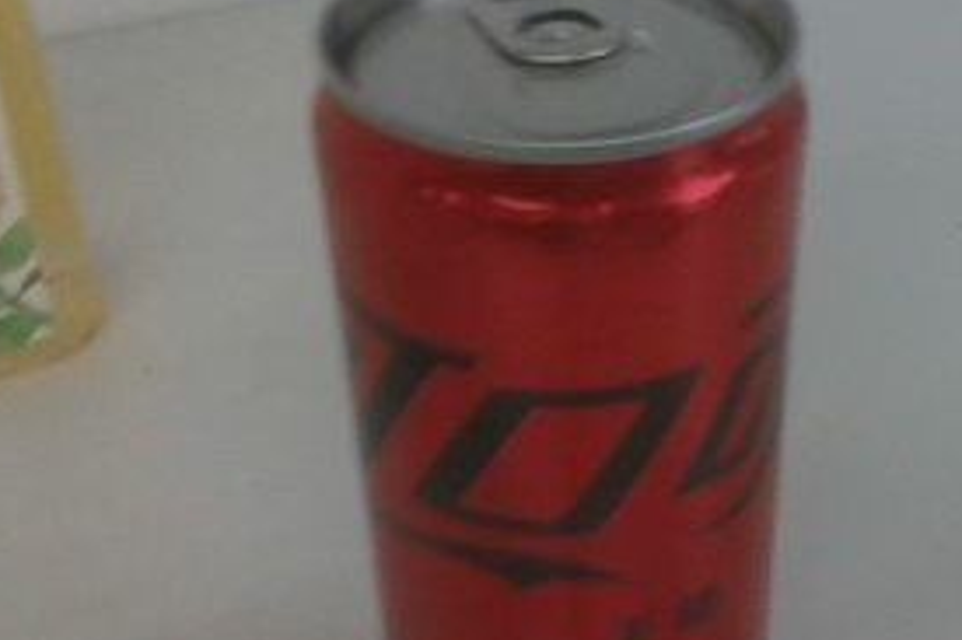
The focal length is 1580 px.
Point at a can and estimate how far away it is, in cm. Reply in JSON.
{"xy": [557, 445], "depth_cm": 18.0}
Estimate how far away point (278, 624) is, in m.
0.307
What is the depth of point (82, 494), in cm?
33.8
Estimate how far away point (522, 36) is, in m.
0.181
